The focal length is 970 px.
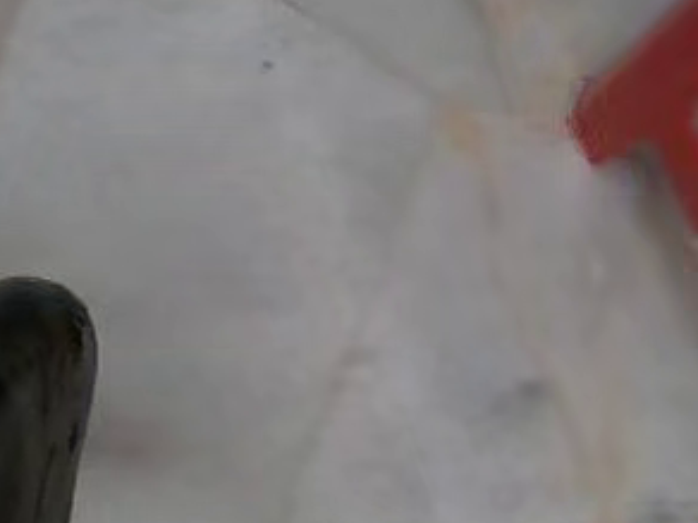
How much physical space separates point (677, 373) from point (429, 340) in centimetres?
15.5

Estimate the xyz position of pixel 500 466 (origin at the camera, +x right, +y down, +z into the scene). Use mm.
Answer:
(95, 131, 619)

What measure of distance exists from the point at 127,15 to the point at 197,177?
131 mm

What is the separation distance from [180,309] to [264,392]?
8.0 centimetres

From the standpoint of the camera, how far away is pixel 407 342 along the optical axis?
63.5 centimetres

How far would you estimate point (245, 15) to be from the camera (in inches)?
26.78

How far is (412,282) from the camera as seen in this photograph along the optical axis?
2.104 ft

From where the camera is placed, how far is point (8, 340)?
0.079 m

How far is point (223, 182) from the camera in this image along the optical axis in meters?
0.660

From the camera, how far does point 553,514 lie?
24.12 inches

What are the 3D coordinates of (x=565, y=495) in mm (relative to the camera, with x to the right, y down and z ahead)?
(134, 147, 614)

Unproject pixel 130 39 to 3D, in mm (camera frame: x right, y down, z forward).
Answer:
(-154, -156, 682)

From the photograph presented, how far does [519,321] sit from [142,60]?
12.37 inches

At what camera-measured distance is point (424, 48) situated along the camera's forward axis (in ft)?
2.195

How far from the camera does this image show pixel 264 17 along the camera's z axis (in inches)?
26.74

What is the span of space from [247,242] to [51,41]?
207mm

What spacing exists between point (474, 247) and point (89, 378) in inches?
21.82

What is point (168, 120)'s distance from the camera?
26.35 inches
